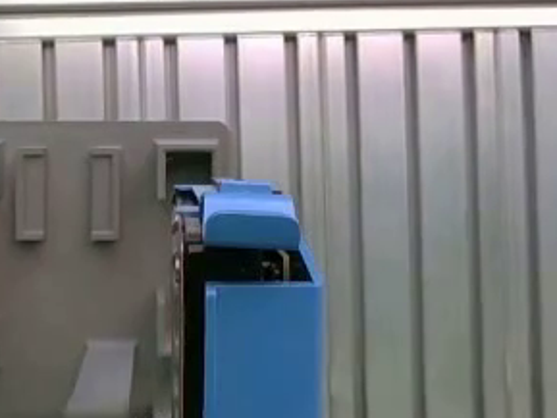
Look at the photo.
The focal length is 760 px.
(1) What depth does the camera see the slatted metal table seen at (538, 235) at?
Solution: Approximately 53.7 cm.
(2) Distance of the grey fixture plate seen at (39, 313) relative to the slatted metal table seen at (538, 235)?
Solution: Approximately 33.4 cm.
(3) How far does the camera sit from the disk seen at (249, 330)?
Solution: Approximately 12.5 cm.
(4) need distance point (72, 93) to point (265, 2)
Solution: Approximately 13.9 cm.
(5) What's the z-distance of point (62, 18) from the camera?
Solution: Approximately 47.3 cm.
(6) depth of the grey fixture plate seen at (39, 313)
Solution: Approximately 48.1 cm.
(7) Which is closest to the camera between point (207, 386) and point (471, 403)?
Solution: Point (207, 386).
